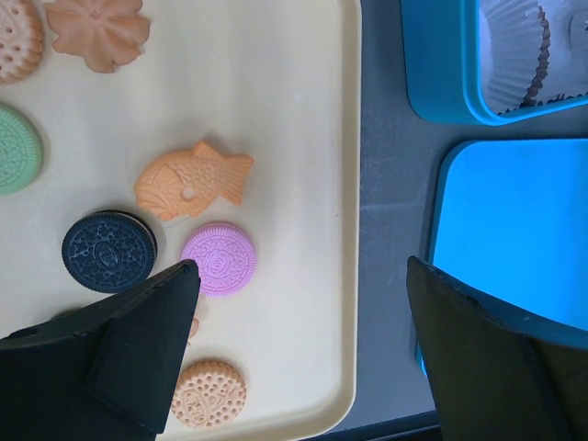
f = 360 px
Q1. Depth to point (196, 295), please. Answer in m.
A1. 0.146

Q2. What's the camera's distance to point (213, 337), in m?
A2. 0.232

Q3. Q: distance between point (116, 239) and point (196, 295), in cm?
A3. 7.2

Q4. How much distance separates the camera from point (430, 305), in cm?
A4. 12.0

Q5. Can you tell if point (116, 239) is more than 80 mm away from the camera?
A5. yes

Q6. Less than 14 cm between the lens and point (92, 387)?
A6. yes

